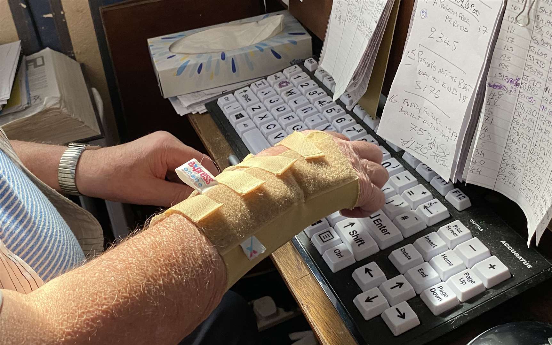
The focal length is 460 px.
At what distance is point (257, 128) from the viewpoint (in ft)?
2.33

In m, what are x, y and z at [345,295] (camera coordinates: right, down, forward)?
(0.07, 0.13, 0.48)

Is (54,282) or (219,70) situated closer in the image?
(54,282)

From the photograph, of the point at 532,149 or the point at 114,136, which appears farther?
the point at 114,136

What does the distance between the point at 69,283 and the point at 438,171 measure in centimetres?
43

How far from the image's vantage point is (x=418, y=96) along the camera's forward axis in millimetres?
576

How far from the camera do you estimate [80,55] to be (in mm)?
1089

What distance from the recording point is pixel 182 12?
1029 mm

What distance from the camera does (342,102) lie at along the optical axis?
73 cm

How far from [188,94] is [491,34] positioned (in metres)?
0.55

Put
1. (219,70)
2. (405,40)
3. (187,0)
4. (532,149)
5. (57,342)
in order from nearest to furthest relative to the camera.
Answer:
(57,342) < (532,149) < (405,40) < (219,70) < (187,0)

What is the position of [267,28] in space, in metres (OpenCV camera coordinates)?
(-0.02, -0.29, 0.93)

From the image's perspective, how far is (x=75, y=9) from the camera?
1023 millimetres

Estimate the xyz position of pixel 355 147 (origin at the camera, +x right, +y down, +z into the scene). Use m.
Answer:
(0.10, -0.03, 0.57)

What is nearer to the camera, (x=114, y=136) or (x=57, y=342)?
(x=57, y=342)

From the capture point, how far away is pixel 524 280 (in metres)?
0.48

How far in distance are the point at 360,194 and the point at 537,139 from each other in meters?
0.19

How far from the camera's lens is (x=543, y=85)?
17.3 inches

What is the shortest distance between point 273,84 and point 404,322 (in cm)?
47

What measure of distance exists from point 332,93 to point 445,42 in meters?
0.25

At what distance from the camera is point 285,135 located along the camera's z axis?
682mm

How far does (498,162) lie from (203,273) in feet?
1.14

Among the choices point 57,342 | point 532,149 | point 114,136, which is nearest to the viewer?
point 57,342
